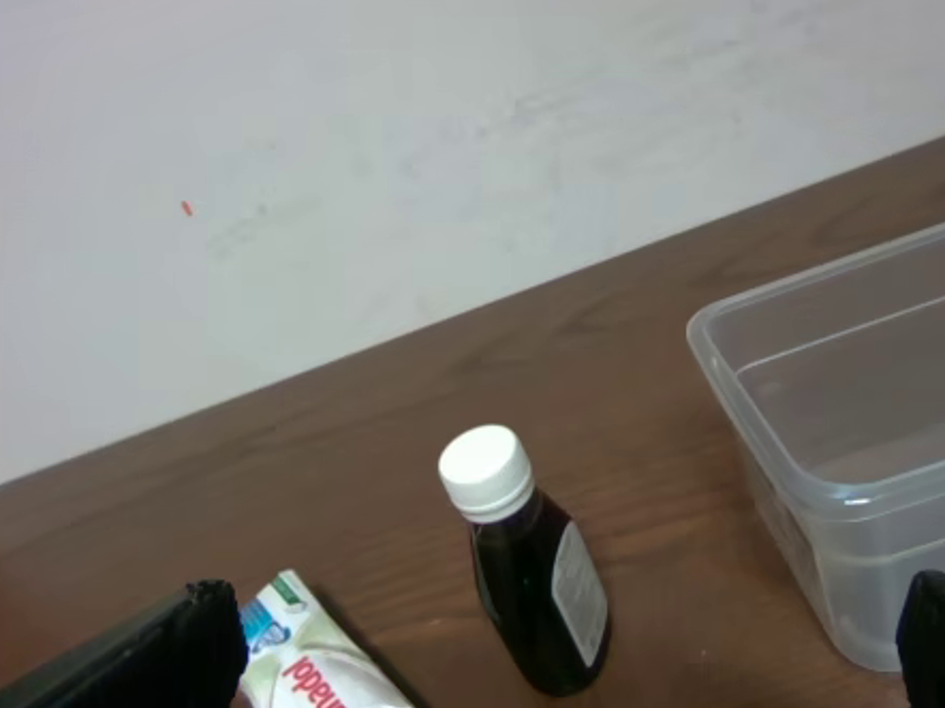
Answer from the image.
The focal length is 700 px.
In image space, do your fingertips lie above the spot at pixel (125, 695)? yes
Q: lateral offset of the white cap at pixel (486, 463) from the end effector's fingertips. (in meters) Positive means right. -0.023
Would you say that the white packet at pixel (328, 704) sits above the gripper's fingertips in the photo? no
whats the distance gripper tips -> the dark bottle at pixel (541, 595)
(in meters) 0.165
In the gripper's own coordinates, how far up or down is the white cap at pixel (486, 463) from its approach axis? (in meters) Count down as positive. 0.062
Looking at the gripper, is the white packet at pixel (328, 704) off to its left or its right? left
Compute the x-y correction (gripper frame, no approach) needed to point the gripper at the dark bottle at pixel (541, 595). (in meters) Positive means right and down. [-0.004, 0.114]
